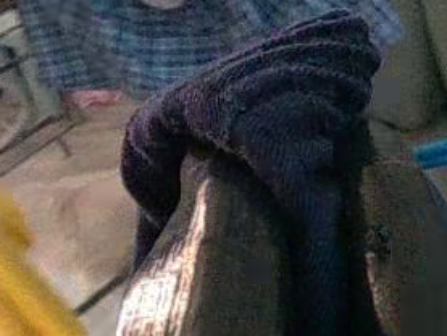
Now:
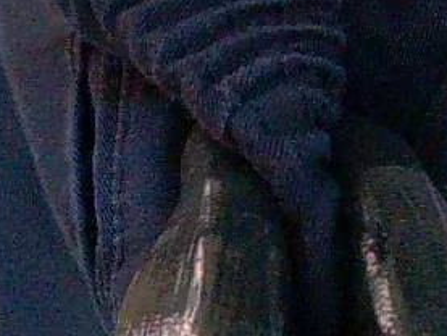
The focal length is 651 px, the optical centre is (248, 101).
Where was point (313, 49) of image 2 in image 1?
on the gripper
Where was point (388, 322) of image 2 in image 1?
on the gripper
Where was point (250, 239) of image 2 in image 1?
on the gripper
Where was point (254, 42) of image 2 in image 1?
moved
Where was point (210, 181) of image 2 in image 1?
on the gripper
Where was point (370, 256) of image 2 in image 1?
on the gripper
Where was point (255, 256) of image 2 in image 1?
on the gripper
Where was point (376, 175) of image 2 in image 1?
on the gripper
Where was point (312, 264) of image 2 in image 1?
on the gripper
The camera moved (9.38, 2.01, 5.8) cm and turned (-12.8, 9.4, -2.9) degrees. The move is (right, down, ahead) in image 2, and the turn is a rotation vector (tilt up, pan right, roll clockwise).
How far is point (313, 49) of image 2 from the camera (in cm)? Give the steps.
Match in image 1: it moves with the camera, so can't triangulate
Depth ≈ 7.8 cm
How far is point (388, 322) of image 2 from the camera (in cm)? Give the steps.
Match in image 1: it moves with the camera, so can't triangulate
Depth ≈ 5.7 cm
